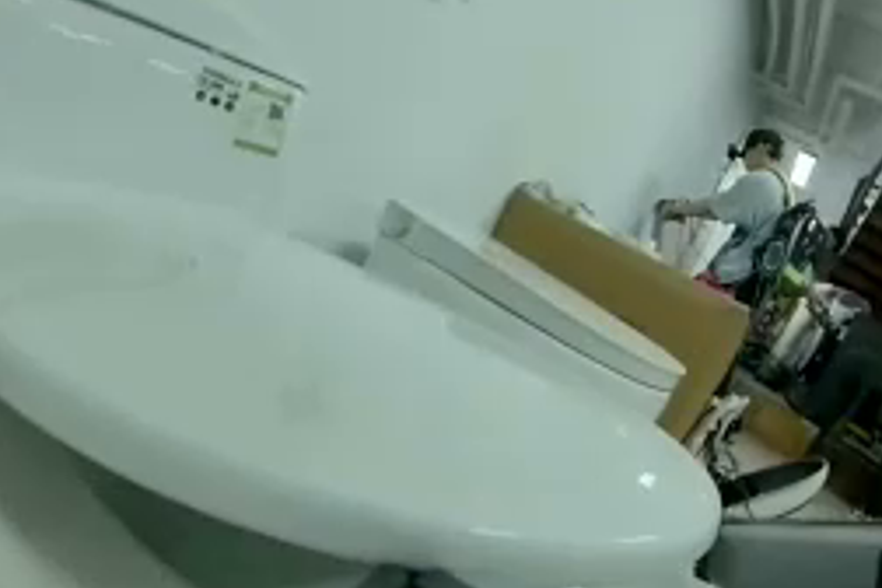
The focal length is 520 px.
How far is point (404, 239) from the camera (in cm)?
106.2
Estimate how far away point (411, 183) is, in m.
1.297
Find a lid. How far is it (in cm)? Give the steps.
Pixel: (488, 267)
Opposite edges: (387, 207), (678, 381)
Size in pixels = sqrt((678 - 387)^2 + (381 - 207)^2) = 339 px
True size ≈ 65.0 cm
Depth = focal length * true size / size in pixels = 520 * 65.0 / 339 = 99.7 cm
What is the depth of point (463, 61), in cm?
120.6
